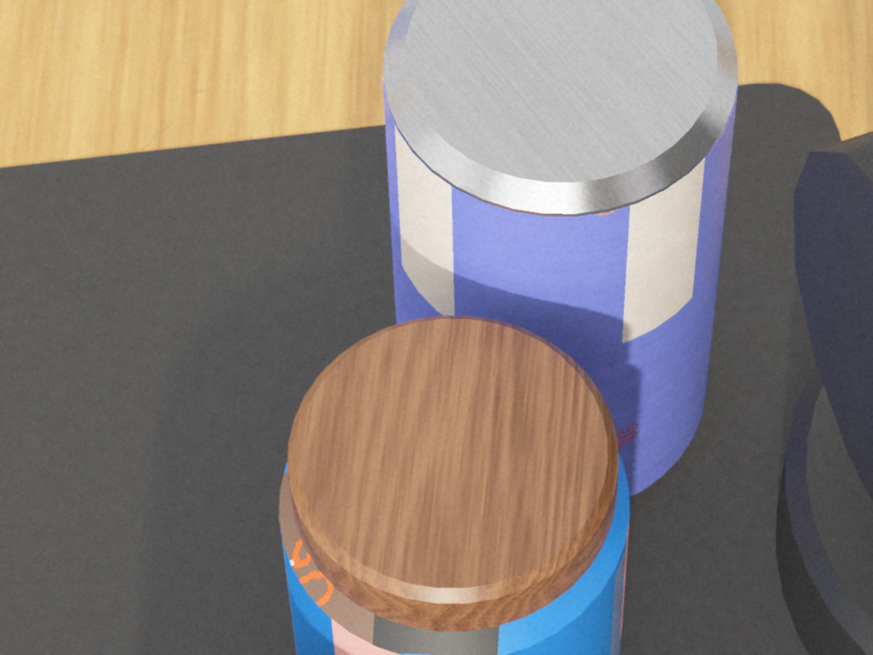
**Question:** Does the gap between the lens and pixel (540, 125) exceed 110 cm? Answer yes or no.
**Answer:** No

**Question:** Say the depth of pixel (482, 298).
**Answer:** Around 60.3 cm

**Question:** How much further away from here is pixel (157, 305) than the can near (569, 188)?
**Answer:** Around 13.2 cm

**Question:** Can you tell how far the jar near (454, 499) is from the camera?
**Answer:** Around 56.8 cm

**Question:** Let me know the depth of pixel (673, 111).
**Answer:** Around 57.9 cm

